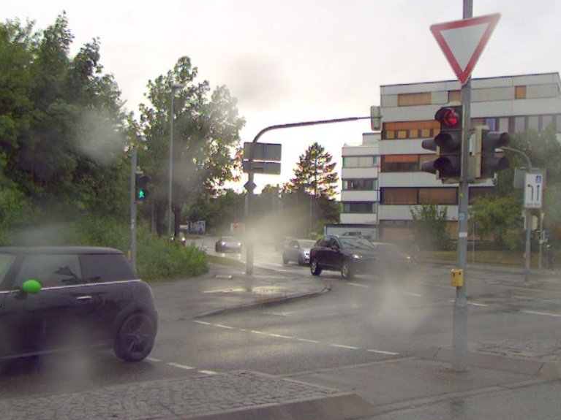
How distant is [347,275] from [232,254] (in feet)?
37.0

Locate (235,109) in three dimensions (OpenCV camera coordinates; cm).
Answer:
(-323, -673, 5057)

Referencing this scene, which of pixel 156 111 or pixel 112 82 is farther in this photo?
pixel 156 111

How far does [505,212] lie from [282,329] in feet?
169

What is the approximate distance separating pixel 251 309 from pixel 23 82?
39.4 ft

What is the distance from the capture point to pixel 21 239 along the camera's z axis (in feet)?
59.5

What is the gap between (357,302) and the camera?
17822mm

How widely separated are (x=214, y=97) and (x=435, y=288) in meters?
40.6

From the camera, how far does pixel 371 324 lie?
43.7 feet

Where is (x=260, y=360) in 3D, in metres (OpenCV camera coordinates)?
(-0.26, 1.75, 8.64)

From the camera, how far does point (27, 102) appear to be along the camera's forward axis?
2145 centimetres

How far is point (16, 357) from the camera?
24.3 ft

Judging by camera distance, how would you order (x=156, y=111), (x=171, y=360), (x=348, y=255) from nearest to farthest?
(x=171, y=360) < (x=348, y=255) < (x=156, y=111)

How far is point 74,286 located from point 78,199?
15.9m

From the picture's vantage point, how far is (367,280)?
84.2 ft

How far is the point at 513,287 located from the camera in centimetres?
1110

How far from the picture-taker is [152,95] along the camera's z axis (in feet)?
164

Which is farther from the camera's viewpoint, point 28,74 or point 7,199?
point 28,74

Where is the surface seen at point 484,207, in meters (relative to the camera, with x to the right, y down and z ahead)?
(16.40, -0.12, 61.37)

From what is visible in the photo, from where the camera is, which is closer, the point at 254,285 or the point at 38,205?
the point at 254,285

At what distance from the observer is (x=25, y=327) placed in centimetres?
765

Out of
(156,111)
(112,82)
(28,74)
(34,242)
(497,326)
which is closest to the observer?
(497,326)

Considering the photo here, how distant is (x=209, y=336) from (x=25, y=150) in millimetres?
13386
